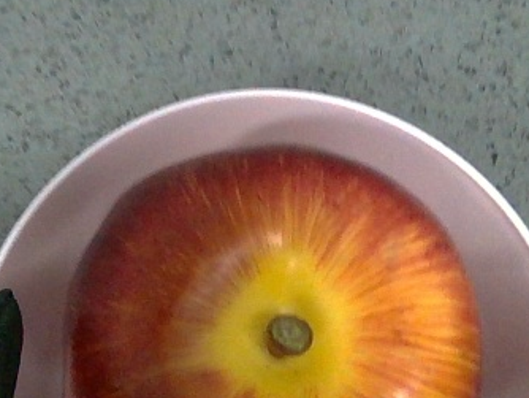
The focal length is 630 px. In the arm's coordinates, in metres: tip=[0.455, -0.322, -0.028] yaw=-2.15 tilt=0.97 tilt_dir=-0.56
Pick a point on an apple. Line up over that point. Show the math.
Apple: at (276, 354)
Spot straight below the gripper: (284, 316)
Offset right in the picture ≈ -0.002 m
Offset up in the picture ≈ -0.007 m
Picture right, in the arm's axes = (cos(yaw), sin(yaw)) = (cos(-2.15), sin(-2.15)) = (-0.547, -0.837)
Picture up, in the arm's axes = (-sin(yaw), cos(yaw)) = (0.837, -0.547)
Move = offset right × picture right + offset up × picture up = -0.002 × (-0.547, -0.837) + (-0.007) × (0.837, -0.547) = (-0.005, 0.006) m
Target = tip + move = (0.455, -0.322) + (-0.005, 0.006) = (0.450, -0.316) m
Distance to move = √((-0.005)² + 0.006²) = 0.008 m
Lined up already (within 0.02 m)? 0.008 < 0.02, so yes
